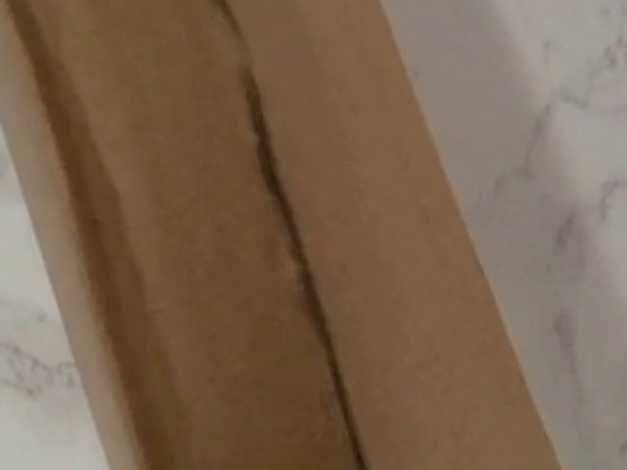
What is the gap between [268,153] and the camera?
0.413 feet

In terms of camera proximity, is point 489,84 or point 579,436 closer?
point 579,436

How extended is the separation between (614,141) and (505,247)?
5.9 cm

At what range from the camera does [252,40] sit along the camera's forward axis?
129 millimetres

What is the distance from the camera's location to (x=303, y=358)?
0.397 ft

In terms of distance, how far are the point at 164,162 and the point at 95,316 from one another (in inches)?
0.90

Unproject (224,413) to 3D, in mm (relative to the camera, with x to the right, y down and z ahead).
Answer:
(-12, 23, 118)

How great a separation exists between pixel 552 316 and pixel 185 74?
0.209m

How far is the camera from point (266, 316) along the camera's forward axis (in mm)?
121

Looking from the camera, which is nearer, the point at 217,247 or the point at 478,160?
the point at 217,247

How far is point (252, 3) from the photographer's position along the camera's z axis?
0.427ft

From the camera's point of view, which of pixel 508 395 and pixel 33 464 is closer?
pixel 508 395

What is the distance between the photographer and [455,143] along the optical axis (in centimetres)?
31.2

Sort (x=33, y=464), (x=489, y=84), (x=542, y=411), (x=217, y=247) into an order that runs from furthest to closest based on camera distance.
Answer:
(x=489, y=84)
(x=542, y=411)
(x=33, y=464)
(x=217, y=247)

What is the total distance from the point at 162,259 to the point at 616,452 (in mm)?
225

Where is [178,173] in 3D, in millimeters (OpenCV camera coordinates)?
(-18, -8, 123)

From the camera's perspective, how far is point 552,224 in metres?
0.312

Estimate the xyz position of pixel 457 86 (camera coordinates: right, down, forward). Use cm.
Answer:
(5.0, -5.2, 31.7)

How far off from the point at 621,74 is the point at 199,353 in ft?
0.845

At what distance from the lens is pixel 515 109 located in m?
0.319

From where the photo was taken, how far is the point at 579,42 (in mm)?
330

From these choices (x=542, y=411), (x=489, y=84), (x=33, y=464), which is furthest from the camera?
(x=489, y=84)

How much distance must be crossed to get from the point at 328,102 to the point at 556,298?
0.199 meters
